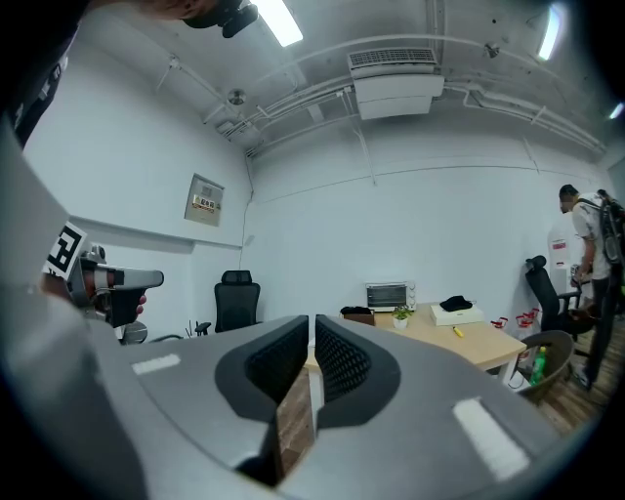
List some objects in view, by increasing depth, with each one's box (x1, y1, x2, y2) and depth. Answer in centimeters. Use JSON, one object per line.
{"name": "potted green plant", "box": [392, 306, 413, 329], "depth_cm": 75.7}
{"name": "brown box", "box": [343, 314, 375, 326], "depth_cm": 82.9}
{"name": "white toaster oven", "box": [365, 281, 416, 312], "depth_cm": 108.2}
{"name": "black office chair", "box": [215, 271, 261, 333], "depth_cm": 146.5}

